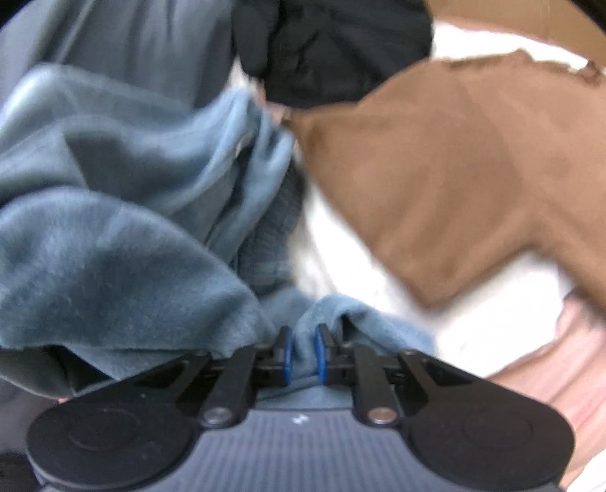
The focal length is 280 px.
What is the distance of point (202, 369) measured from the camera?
3.09 inches

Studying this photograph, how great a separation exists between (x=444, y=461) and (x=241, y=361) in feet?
0.214

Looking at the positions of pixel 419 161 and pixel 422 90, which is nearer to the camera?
pixel 419 161

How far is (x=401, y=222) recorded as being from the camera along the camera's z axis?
0.180m

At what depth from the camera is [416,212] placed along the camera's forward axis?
0.178 m

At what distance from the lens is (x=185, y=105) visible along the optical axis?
256 mm

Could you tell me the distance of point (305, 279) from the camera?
199 mm

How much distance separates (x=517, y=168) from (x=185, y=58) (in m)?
0.347

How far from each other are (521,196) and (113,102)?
0.288 m

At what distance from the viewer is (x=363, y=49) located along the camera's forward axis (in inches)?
9.00

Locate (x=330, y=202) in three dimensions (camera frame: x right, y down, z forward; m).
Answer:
(0.020, -0.044, 0.199)

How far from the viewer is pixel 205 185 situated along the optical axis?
0.475 ft

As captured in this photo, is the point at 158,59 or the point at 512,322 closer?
the point at 512,322

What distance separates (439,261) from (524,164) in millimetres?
127

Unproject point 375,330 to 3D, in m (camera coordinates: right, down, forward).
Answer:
(0.035, 0.033, 0.131)

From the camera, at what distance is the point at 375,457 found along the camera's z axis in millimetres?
45

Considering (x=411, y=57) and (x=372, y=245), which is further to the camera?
(x=411, y=57)

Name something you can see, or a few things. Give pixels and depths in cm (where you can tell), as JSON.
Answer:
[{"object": "brown T-shirt", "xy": [455, 170], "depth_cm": 18.0}, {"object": "grey-blue fleece garment", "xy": [125, 212]}, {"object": "black garment", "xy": [330, 49], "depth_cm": 24.2}]
